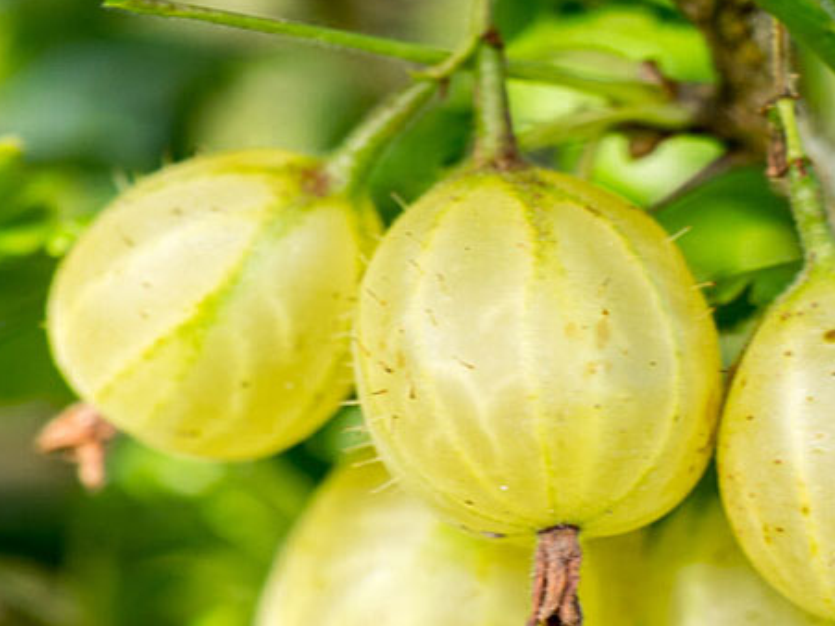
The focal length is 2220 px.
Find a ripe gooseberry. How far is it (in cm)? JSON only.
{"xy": [535, 365], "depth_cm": 10.8}
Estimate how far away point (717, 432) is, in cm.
11.5
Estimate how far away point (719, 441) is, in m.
0.11
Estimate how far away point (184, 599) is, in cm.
18.4
